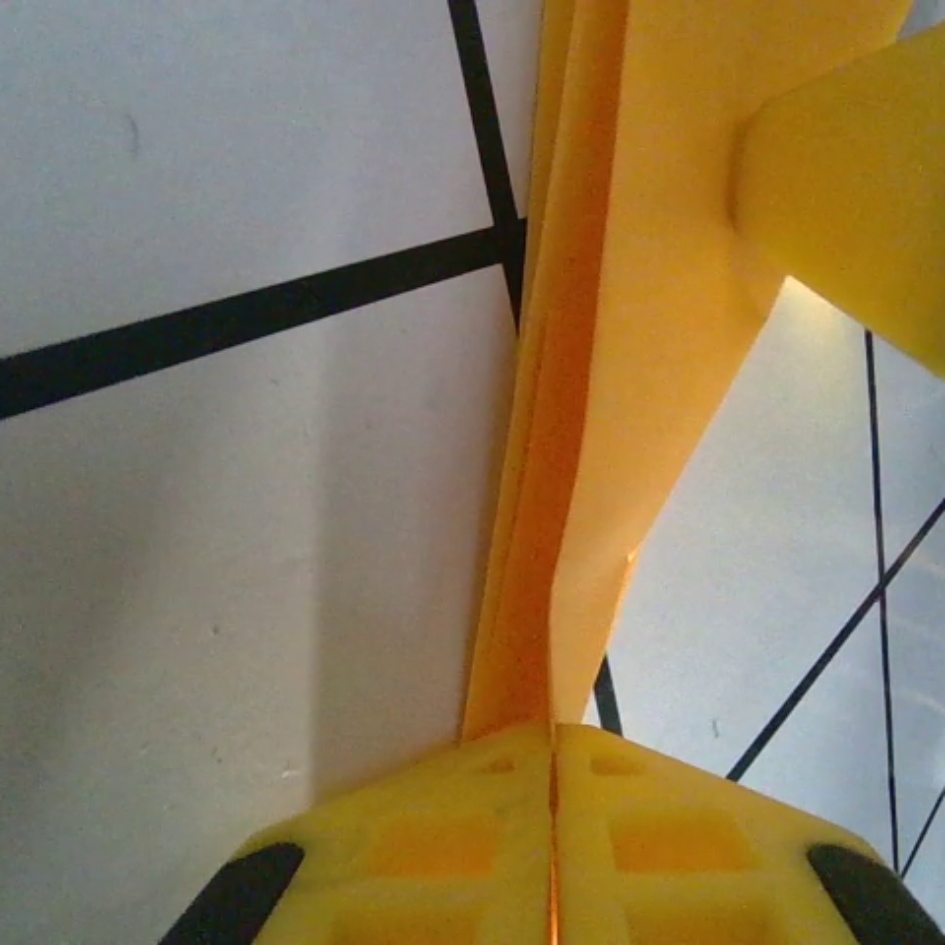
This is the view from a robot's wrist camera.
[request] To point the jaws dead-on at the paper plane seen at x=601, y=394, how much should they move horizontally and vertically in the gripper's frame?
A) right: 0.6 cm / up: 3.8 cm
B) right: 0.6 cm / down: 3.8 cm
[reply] A
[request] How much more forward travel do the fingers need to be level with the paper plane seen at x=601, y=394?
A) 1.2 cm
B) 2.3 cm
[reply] B
